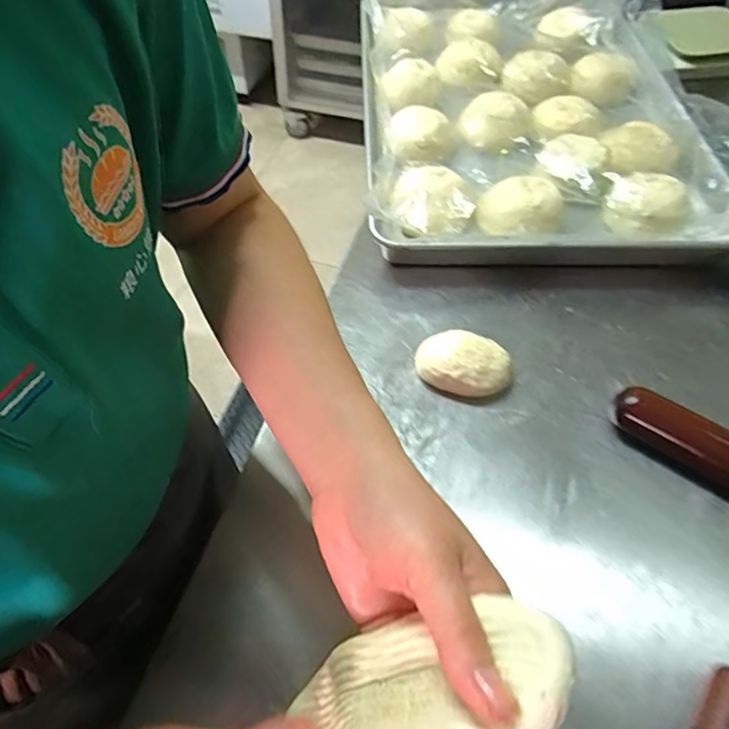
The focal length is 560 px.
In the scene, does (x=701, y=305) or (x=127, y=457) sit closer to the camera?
(x=127, y=457)

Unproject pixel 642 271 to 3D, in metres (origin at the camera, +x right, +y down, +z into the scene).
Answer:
(0.293, -0.102, 0.618)

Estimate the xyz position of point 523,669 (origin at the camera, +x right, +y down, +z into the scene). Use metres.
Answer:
(0.055, 0.107, 0.208)

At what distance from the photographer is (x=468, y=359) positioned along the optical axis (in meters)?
0.51

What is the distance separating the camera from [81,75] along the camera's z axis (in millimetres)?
191

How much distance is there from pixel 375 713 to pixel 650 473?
1.165 feet

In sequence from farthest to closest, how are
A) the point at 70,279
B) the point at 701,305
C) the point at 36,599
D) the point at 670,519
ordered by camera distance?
the point at 701,305
the point at 670,519
the point at 36,599
the point at 70,279

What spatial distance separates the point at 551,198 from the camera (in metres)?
0.62

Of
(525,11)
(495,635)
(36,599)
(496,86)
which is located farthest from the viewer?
(525,11)

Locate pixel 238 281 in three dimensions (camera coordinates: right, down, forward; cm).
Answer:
(-7.9, -5.3, 34.0)

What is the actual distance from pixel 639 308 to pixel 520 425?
0.20 meters

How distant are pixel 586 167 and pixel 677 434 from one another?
0.33 m

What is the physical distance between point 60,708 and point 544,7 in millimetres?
1096

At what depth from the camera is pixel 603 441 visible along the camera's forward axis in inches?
20.05

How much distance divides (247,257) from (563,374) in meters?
0.34

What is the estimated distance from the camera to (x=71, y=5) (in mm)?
182

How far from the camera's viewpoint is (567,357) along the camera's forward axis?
55.7 centimetres

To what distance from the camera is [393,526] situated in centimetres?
23.9

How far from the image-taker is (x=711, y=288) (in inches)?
24.05

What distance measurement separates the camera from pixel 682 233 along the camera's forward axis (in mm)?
596

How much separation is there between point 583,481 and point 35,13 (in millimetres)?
479

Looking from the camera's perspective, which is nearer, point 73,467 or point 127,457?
point 73,467
